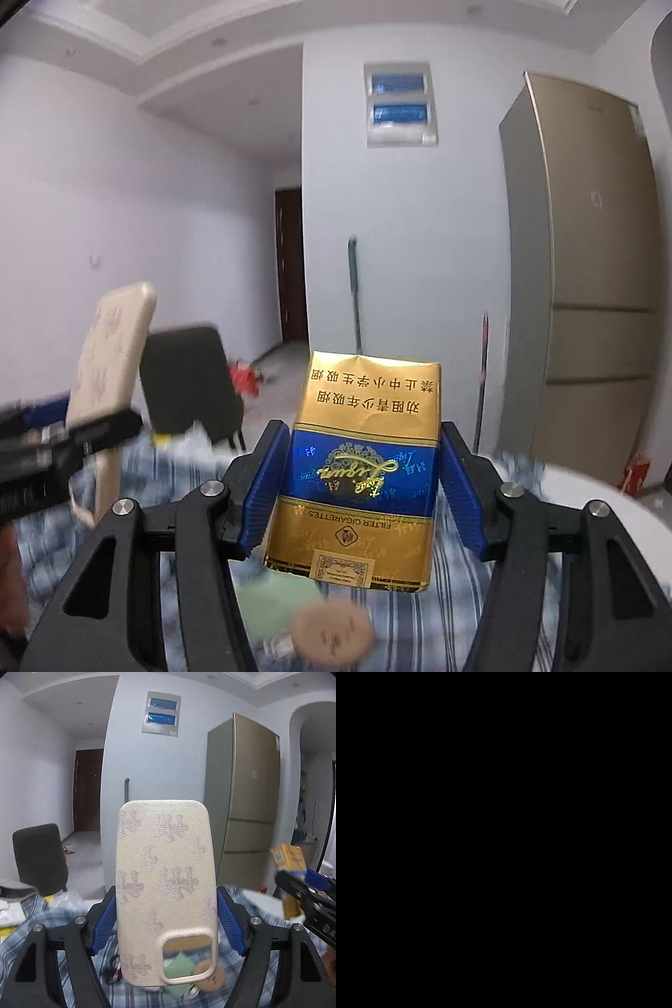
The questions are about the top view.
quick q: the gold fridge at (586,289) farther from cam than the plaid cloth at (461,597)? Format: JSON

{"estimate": true}

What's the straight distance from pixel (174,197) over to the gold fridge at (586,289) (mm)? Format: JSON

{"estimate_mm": 2674}

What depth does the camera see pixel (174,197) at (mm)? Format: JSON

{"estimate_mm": 2134}

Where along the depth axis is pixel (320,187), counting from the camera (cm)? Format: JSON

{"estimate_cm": 137.4}

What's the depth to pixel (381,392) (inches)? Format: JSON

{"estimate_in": 4.4}

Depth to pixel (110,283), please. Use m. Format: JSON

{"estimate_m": 1.612}

